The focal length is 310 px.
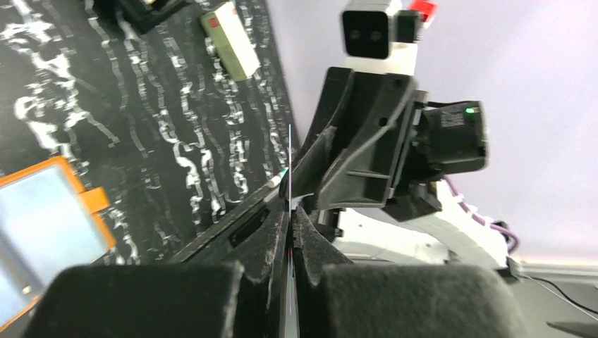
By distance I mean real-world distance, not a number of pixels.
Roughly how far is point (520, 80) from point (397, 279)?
0.708m

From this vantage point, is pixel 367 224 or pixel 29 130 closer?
pixel 29 130

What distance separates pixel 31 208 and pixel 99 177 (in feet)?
0.235

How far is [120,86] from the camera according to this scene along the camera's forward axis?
13.49 inches

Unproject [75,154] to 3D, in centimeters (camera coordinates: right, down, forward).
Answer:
(-21.2, -1.7, 29.4)

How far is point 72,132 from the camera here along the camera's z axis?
0.961 feet

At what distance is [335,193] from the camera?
0.194 metres

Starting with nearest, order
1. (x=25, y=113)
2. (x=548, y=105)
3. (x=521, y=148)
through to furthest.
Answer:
(x=25, y=113)
(x=548, y=105)
(x=521, y=148)

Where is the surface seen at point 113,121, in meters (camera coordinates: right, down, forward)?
(-0.197, -0.055, 0.331)

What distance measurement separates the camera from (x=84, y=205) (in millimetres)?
282

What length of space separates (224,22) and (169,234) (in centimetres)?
32.7

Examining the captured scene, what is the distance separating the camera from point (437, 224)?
393 mm

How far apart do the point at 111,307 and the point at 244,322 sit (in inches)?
0.71

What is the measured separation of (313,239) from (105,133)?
0.313 meters

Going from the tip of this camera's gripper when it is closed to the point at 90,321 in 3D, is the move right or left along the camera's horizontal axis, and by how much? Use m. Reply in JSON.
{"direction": "left", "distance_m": 0.018}

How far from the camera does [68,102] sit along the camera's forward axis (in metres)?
0.293

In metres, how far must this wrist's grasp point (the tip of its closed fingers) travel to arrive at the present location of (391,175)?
0.114

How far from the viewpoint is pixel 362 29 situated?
0.800 ft

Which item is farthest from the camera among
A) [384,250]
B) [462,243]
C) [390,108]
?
[384,250]

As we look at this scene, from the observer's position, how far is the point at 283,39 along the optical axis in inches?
28.31

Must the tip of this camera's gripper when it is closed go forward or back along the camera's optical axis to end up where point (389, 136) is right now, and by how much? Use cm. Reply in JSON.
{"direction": "forward", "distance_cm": 7.8}

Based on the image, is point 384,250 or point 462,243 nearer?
point 462,243

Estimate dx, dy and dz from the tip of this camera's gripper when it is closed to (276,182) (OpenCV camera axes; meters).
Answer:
(-0.034, 0.003, 0.491)

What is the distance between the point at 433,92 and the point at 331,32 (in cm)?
25.8

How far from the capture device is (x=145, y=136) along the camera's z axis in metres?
0.366

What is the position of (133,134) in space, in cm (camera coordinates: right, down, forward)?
(-18.6, -4.3, 35.2)

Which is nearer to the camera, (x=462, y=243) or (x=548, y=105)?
(x=462, y=243)
